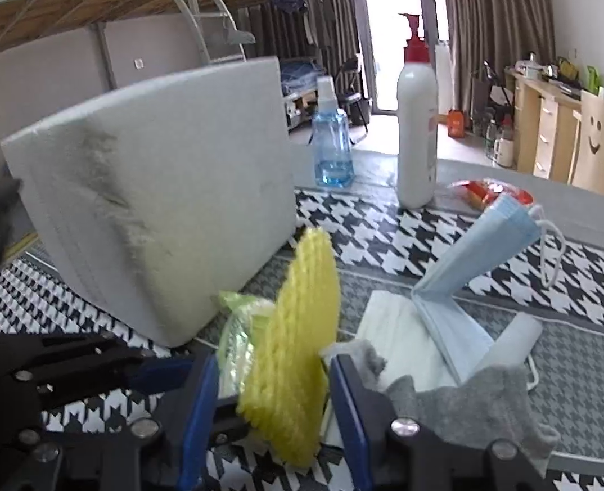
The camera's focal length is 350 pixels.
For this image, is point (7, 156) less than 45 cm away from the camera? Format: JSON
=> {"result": true}
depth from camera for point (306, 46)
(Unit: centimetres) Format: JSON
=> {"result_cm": 344.0}
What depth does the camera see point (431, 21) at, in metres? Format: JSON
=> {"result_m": 2.945}
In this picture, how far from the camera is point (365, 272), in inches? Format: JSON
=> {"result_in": 10.6}
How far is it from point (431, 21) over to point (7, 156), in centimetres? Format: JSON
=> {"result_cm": 397.4}
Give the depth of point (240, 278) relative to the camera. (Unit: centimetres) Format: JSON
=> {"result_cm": 25.8}
